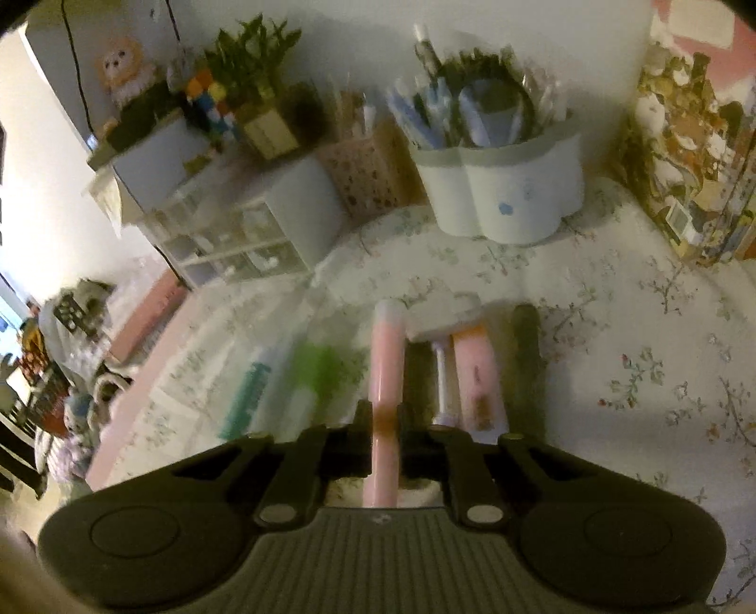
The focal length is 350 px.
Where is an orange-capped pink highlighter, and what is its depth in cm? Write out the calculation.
Location: (484, 414)
Edge pixels: (459, 389), (499, 382)
Size in pixels = √((499 - 459)² + (389 - 382)²) = 41 px
Physical size ≈ 2.3 cm
Depth = focal length × physical size / size in pixels = 350 × 2.3 / 41 = 19.6 cm
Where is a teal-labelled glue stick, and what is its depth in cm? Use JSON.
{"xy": [245, 404], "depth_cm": 23.0}
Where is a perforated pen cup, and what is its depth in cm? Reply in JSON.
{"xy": [513, 195], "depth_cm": 23.2}
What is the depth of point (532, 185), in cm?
22.4
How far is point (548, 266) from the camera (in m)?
0.24
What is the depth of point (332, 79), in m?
0.32
